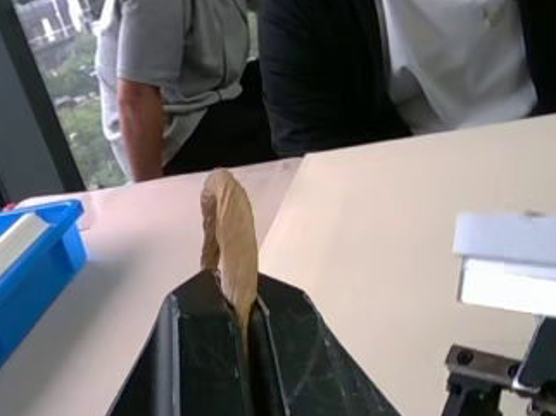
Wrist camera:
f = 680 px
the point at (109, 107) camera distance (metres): 1.363
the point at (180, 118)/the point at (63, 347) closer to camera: point at (63, 347)
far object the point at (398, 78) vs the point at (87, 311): point at (398, 78)
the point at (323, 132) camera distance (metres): 0.928
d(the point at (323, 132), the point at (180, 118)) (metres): 0.493
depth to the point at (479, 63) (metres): 0.932
